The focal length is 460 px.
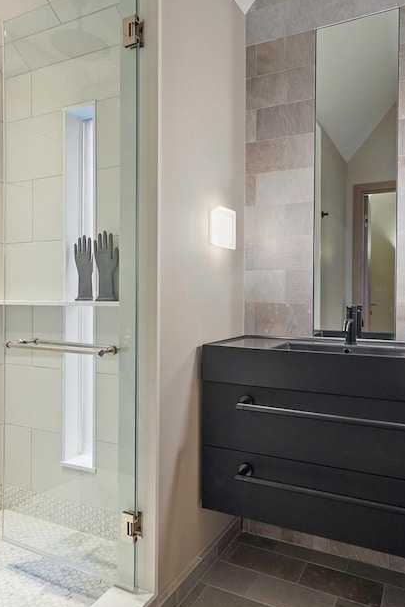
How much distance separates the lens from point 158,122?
5.21 ft

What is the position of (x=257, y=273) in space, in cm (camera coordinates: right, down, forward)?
(28, -15, 231)

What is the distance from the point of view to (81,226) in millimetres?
1744

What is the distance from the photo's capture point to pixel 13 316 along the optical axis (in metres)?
2.05

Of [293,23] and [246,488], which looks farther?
[293,23]

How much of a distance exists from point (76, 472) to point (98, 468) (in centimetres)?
12

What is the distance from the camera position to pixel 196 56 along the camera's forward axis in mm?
1840

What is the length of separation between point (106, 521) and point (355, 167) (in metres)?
1.82

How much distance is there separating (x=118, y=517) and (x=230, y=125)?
1729mm

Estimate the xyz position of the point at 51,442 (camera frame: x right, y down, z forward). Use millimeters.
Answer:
(-608, 563, 1899)

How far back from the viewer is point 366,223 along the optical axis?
2060 mm

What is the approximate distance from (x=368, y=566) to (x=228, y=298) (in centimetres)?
131

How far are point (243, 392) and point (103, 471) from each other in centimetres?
60

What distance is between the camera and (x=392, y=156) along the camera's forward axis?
6.51 feet

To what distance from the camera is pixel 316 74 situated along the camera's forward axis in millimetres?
2143

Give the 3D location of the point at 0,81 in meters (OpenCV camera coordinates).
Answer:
(-1.04, -1.15, 2.43)

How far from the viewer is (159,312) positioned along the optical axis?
1613 mm

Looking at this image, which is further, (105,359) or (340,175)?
(340,175)

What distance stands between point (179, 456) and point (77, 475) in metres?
0.40

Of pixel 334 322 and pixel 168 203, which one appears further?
pixel 334 322

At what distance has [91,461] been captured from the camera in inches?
68.5
